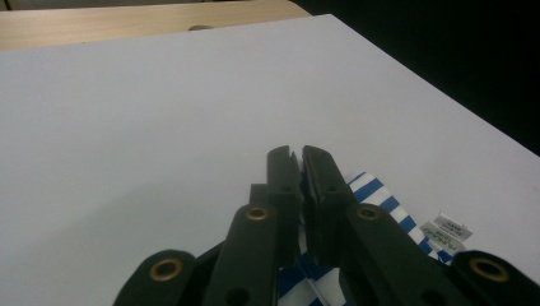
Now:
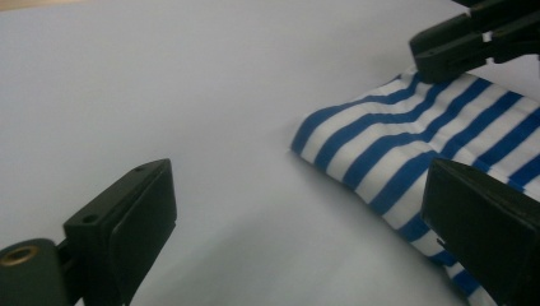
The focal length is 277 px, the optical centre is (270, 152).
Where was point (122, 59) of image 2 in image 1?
[48, 139]
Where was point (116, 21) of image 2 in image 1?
[49, 81]
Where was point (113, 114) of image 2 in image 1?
[22, 225]
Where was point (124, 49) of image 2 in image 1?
[52, 124]
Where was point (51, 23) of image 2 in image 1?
out of view
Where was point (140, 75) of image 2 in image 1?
[67, 165]
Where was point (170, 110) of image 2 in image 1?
[96, 218]
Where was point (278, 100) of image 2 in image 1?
[224, 203]
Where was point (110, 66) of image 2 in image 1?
[29, 150]
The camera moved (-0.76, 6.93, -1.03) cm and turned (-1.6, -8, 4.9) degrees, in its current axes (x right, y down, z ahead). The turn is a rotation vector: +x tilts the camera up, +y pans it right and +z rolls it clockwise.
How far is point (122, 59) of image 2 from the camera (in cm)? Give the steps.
In image 1: (48, 139)
Lens distortion: small
With the camera's turn undone = (48, 139) rotated by (1.6, 8, -4.9) degrees = (105, 149)
Parallax in y = 149 − 59 = 90 px
Pixels from centre = 149 − 152 = -3 px
Depth = (focal length × move down − pixels from centre × move ahead) / parallax = (277 × 6.93 − (-3) × (-1.03)) / 90 = (1919.61 − 3.09) / 90 = 1916.52 / 90 = 21.3 cm
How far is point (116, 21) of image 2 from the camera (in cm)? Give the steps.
In image 1: (49, 81)
Lens distortion: small
With the camera's turn undone = (49, 81) rotated by (1.6, 8, -4.9) degrees = (100, 96)
Parallax in y = 96 − 21 = 75 px
Pixels from centre = 96 − 152 = -56 px
Depth = (focal length × move down − pixels from centre × move ahead) / parallax = (277 × 6.93 − (-56) × (-1.03)) / 75 = (1919.61 − 57.68) / 75 = 1861.93 / 75 = 24.8 cm
